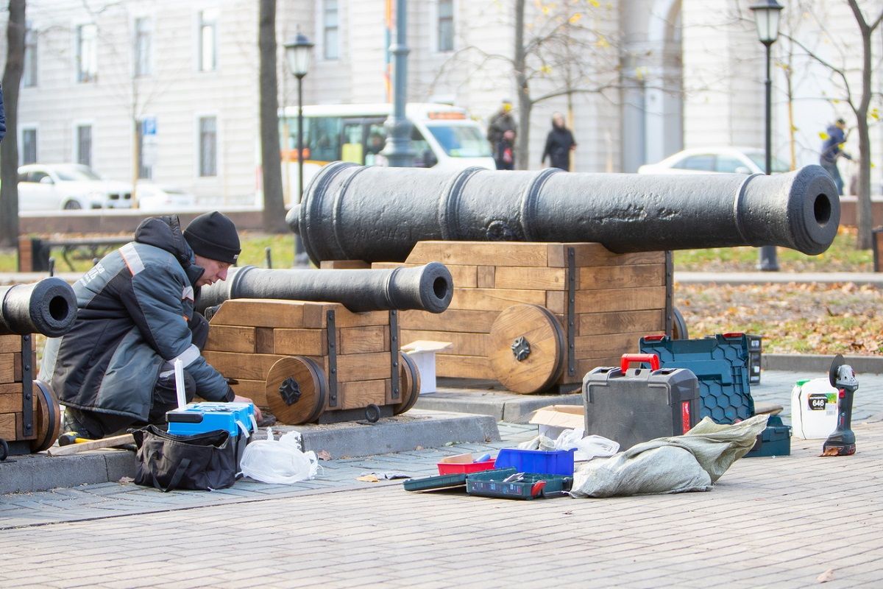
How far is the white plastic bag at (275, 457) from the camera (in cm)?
747.3
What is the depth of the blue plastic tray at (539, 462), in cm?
707.4
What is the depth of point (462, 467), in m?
7.172
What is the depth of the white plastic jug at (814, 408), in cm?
864.5
